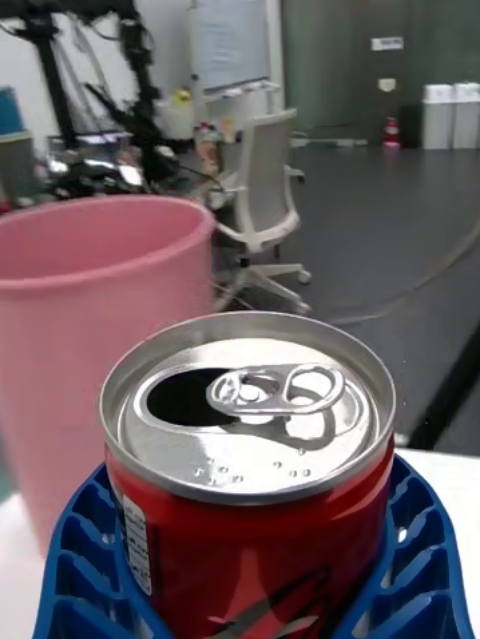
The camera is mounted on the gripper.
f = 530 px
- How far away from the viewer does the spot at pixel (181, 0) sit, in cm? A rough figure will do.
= 349
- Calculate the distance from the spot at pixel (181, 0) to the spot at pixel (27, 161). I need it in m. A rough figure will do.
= 2.35
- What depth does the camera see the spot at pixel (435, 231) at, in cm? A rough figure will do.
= 348
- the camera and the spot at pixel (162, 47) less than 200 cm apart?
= nope
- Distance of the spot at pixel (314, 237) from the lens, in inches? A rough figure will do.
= 139
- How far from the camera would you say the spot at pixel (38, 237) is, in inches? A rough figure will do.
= 15
